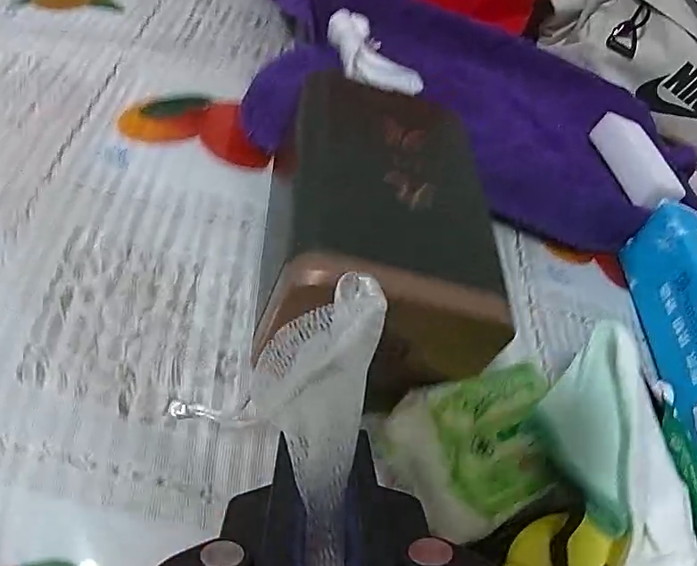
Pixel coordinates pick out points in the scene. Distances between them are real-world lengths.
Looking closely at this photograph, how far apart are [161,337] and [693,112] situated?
58.9 centimetres

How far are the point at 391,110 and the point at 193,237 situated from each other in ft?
0.326

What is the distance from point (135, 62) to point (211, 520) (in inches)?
9.99

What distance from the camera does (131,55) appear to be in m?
0.288

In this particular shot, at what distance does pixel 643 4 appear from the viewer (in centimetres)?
44.4

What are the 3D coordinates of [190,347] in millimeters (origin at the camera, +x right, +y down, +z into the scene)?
(-57, 23, 193)

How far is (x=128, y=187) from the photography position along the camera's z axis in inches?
8.98

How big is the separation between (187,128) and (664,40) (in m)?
0.478

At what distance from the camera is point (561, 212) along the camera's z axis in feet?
0.968

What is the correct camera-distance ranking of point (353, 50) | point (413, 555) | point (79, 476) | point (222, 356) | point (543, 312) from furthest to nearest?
point (353, 50) → point (543, 312) → point (222, 356) → point (79, 476) → point (413, 555)

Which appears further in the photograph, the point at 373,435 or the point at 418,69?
the point at 418,69

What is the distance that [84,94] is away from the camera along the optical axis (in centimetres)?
25.5

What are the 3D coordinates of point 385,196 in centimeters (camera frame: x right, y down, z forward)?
(1.3, -2.9, 18.6)

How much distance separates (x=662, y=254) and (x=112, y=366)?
300mm

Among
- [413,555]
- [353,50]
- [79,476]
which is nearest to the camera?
[413,555]

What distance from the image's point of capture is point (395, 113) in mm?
222

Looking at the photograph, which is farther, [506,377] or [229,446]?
[506,377]

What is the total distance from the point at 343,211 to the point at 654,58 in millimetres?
477

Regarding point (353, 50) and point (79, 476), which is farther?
point (353, 50)

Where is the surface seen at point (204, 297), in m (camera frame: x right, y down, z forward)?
(-0.056, 0.006, 0.209)

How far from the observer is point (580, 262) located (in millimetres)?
319

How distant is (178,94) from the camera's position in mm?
279

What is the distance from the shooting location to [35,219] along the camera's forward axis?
200 mm
